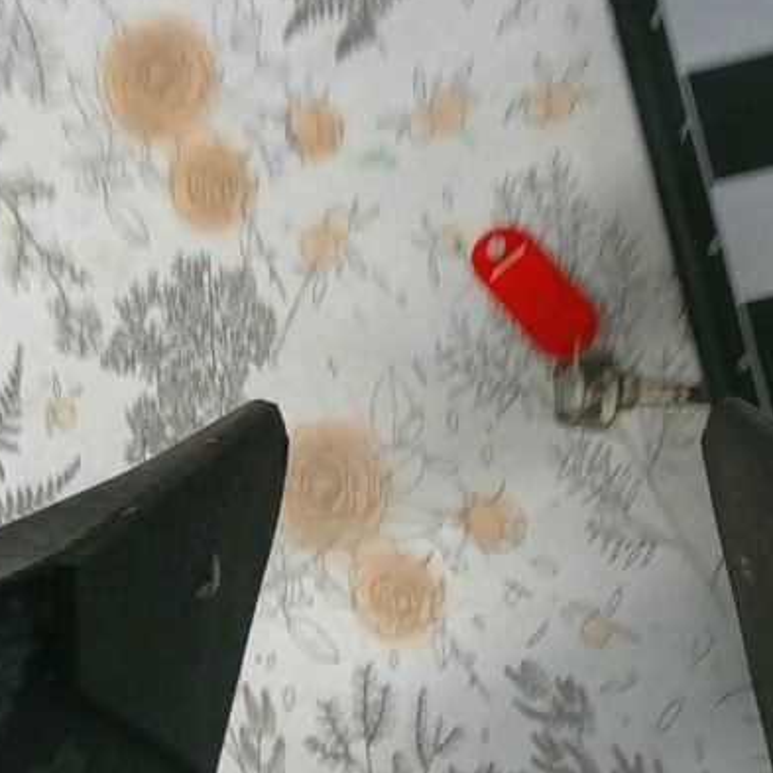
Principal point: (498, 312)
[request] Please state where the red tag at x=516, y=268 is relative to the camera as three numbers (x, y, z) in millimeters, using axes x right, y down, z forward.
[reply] [6, -14, 270]
